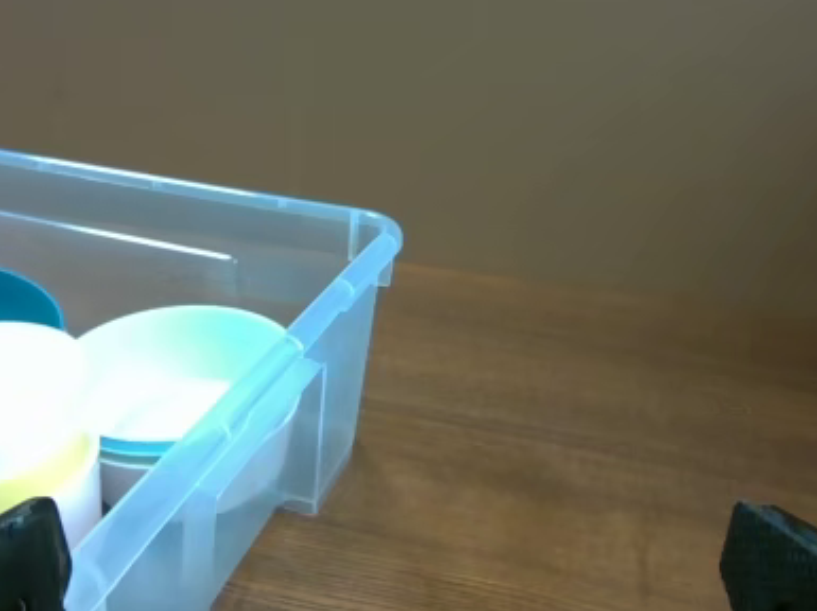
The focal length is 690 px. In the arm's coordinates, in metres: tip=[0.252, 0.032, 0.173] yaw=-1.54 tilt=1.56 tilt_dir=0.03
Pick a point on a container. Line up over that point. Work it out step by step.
Container: at (134, 242)
Where the gripper would land: below the image
Gap right in the image ≈ -0.161 m
Gap up in the image ≈ 0.306 m
Image right, in the arm's axes = (cos(yaw), sin(yaw)) = (cos(-1.54), sin(-1.54)) = (0.031, -1.000)
Image up, in the arm's axes = (-sin(yaw), cos(yaw)) = (1.000, 0.031)
Move = gap right × image right + gap up × image up = -0.161 × (0.031, -1.000) + 0.306 × (1.000, 0.031) = (0.301, 0.170) m
Target = tip + move = (0.252, 0.032) + (0.301, 0.170) = (0.553, 0.202) m
Distance to move = √(0.301² + 0.170²) = 0.346 m
Lined up to begin with (within 0.02 m)? 0.346 ≥ 0.02, so no
